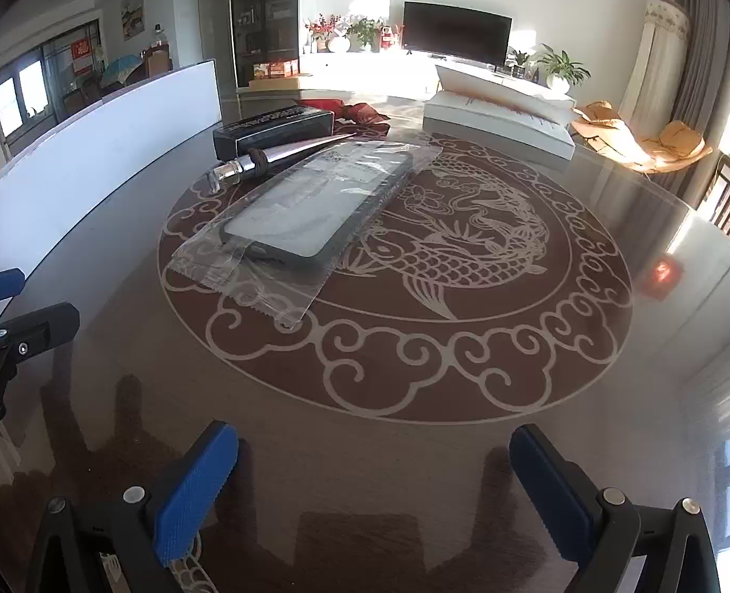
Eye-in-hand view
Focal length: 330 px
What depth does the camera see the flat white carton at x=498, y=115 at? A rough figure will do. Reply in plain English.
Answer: 35 centimeters from the camera.
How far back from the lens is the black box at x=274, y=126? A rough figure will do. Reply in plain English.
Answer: Approximately 25 centimeters.
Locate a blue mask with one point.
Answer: I can't answer that: there isn't a blue mask in the photo.
